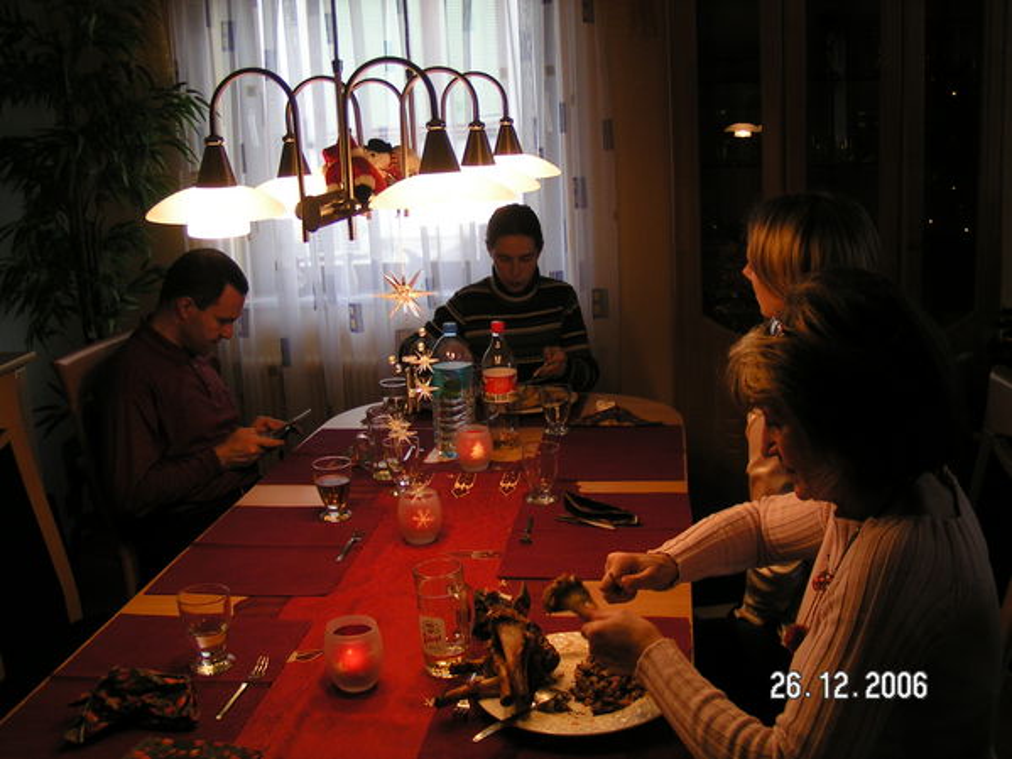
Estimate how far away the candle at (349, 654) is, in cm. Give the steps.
Endpoints: (353, 614), (353, 694)
Physical size ≈ 11.3 cm
Size in the image = 694 − 614 = 80 px
Focal length ≈ 1110 px
Depth = focal length × physical size ÷ size in the image = 1110 × 11.3 ÷ 80 = 156.8 cm
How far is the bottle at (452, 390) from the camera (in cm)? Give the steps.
Endpoints: (453, 322), (452, 459)
Physical size ≈ 34.1 cm
Size in the image = √((453 − 452)² + (459 − 322)²) = 137 px
Depth = focal length × physical size ÷ size in the image = 1110 × 34.1 ÷ 137 = 276.3 cm
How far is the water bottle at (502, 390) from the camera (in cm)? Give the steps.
Endpoints: (494, 320), (505, 461)
Physical size ≈ 32.7 cm
Size in the image = √((505 − 494)² + (461 − 320)²) = 141 px
Depth = focal length × physical size ÷ size in the image = 1110 × 32.7 ÷ 141 = 257.4 cm
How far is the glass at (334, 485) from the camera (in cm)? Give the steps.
Endpoints: (332, 455), (332, 522)
Physical size ≈ 14.4 cm
Size in the image = 522 − 455 = 67 px
Depth = focal length × physical size ÷ size in the image = 1110 × 14.4 ÷ 67 = 238.6 cm
